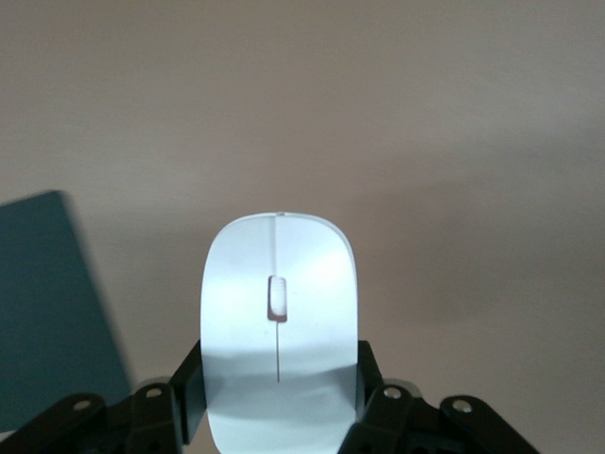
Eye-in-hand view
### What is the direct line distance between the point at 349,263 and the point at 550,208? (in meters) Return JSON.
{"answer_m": 0.242}

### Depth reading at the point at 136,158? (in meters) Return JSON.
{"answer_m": 0.302}

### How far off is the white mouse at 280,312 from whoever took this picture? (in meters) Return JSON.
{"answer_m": 0.124}

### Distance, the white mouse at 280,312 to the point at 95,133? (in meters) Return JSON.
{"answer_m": 0.265}

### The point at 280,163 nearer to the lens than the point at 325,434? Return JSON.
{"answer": false}

